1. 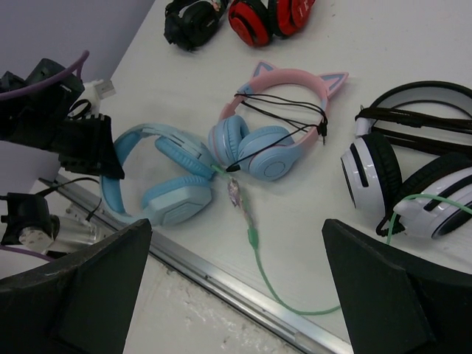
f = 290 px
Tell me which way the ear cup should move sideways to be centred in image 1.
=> left
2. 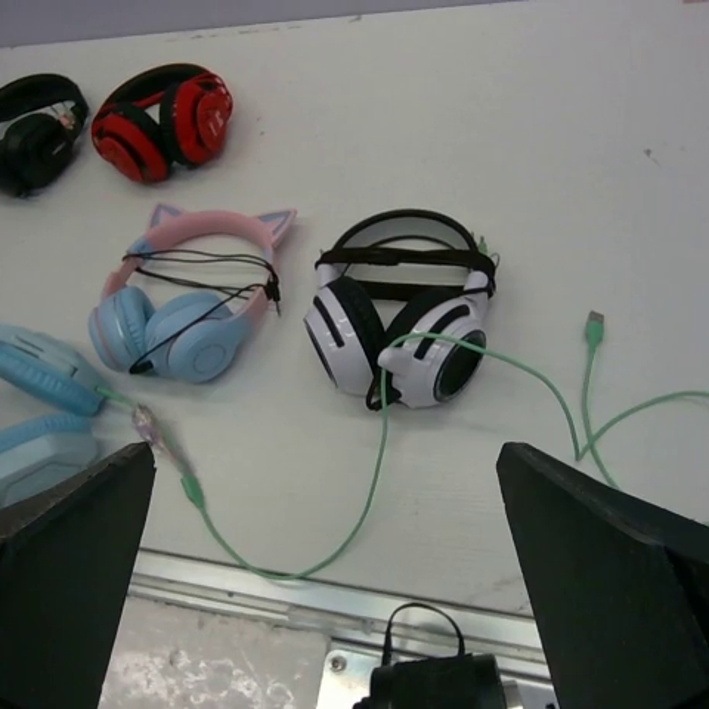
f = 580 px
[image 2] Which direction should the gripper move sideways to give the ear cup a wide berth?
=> right
